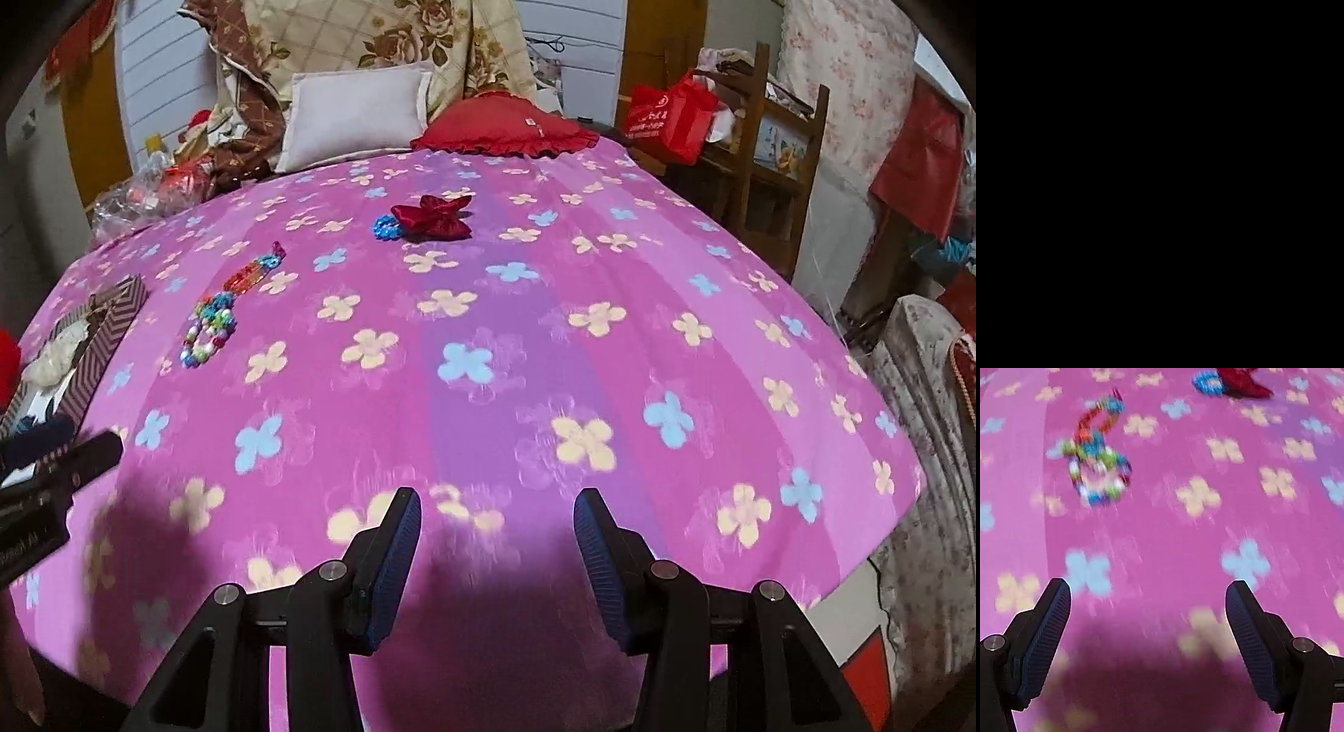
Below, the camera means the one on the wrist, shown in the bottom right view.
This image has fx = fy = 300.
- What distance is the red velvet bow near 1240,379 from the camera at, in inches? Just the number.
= 13.5
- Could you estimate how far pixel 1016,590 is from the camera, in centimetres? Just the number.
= 19.5
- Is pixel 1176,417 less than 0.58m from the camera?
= Yes.
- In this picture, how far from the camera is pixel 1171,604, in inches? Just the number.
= 7.7
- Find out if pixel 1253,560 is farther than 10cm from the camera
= Yes.
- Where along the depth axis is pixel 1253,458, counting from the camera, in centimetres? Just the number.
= 28.2
